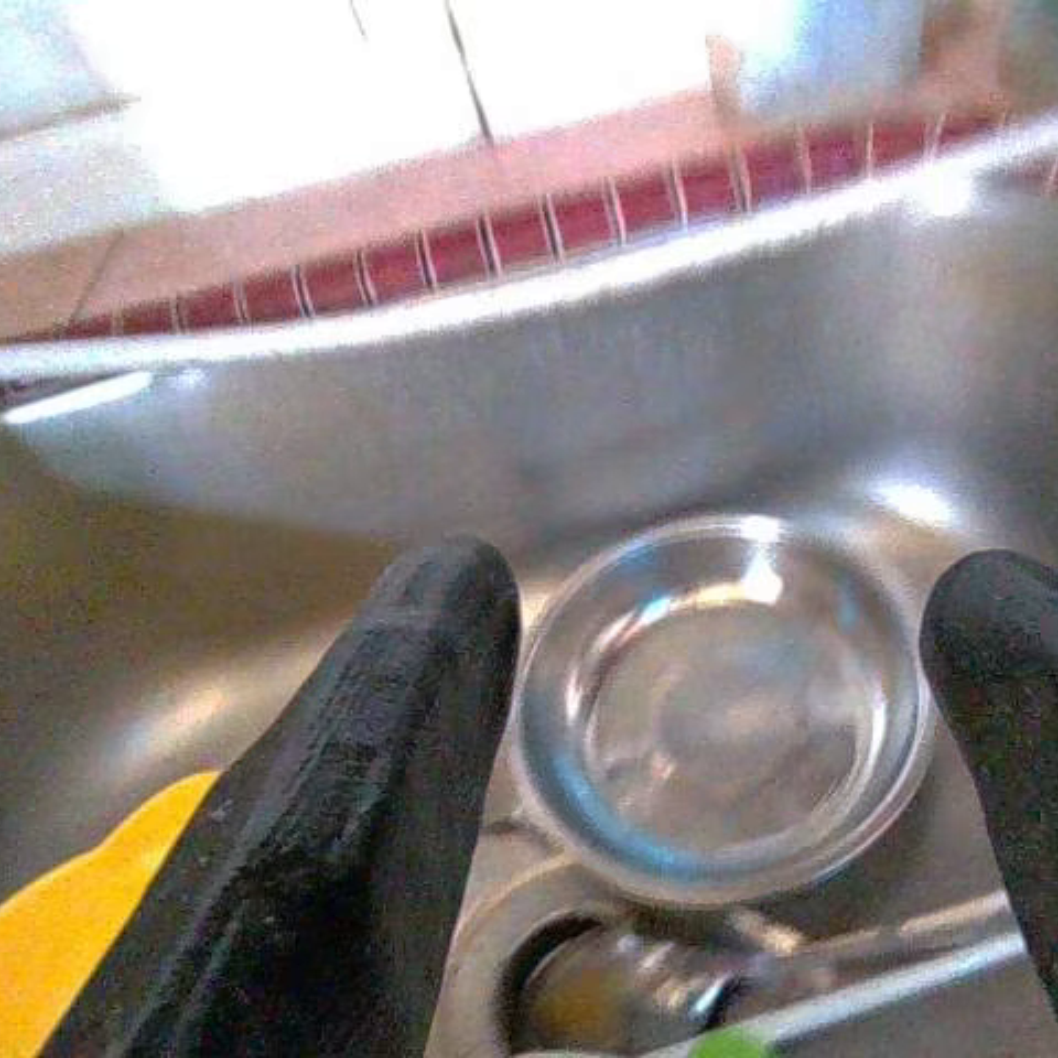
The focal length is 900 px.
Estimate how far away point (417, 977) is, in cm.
7.2
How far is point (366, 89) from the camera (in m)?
0.296
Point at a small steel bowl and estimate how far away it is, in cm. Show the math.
Position in the image: (724, 706)
Endpoints: (676, 520), (758, 897)
Apparent size = sqrt((758 - 676)^2 + (897 - 520)^2) = 386 px
True size: about 13.3 cm
Depth = focal length * true size / apparent size = 900 * 13.3 / 386 = 31.0 cm
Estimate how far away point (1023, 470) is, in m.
0.290
